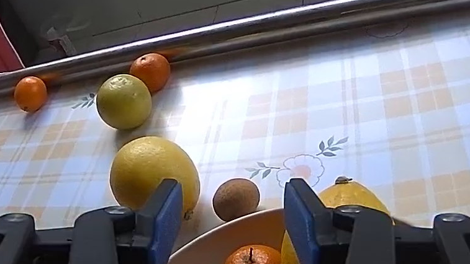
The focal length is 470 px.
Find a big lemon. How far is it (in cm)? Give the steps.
Pixel: (150, 159)
Edge pixels: (110, 167), (198, 180)
Size in pixels = sqrt((198 - 110)^2 + (180 - 167)^2) = 89 px
True size: about 5.7 cm
Distance from the camera = focal length * true size / size in pixels = 470 * 5.7 / 89 = 30.1 cm
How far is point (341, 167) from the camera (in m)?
0.288
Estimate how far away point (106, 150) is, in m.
0.383
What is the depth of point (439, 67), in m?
0.321
